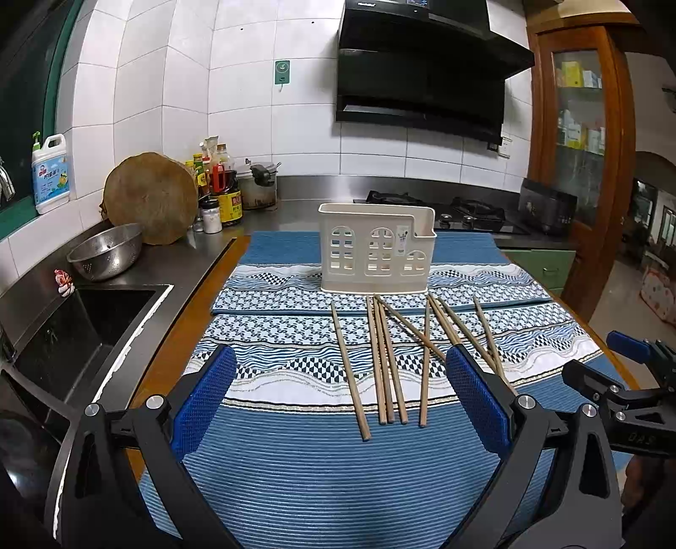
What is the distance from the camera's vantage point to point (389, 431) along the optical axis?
0.23m

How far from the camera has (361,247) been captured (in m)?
0.41

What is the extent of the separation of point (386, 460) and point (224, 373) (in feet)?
0.63

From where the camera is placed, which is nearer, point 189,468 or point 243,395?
point 189,468

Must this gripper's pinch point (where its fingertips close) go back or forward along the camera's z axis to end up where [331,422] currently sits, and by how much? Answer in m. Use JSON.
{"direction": "forward", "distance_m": 0.108}

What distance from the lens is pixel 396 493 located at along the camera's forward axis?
16.5 centimetres

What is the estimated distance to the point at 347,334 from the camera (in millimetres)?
362

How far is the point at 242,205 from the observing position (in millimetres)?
1009

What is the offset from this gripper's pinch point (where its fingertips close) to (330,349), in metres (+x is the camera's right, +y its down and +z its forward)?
(-0.014, 0.065, 0.201)

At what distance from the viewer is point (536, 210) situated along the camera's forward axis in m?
0.97

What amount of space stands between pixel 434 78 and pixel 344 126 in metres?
0.51

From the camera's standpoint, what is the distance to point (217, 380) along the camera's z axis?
9.0 centimetres

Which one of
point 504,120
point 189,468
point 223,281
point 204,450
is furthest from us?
point 504,120

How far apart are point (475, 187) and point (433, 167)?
27.6cm

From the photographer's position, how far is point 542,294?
0.43 m

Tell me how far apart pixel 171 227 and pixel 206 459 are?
2.344 feet

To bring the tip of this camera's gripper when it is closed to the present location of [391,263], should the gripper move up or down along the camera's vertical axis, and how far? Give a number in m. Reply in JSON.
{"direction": "up", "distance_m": 0.051}

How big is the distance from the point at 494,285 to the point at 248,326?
0.47 meters

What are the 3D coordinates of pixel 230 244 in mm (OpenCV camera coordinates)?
(-320, -84, 707)

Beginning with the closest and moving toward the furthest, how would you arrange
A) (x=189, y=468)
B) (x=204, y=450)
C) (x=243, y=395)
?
(x=189, y=468)
(x=204, y=450)
(x=243, y=395)

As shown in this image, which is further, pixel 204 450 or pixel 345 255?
pixel 345 255

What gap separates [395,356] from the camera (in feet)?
1.06

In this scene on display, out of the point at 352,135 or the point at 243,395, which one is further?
the point at 352,135

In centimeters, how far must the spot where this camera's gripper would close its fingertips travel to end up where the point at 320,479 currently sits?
16.1

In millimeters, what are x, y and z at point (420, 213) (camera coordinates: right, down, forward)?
(141, -107, 443)

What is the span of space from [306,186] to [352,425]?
1132mm

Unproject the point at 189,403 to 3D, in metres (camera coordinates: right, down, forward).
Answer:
(-0.049, 0.042, 0.066)
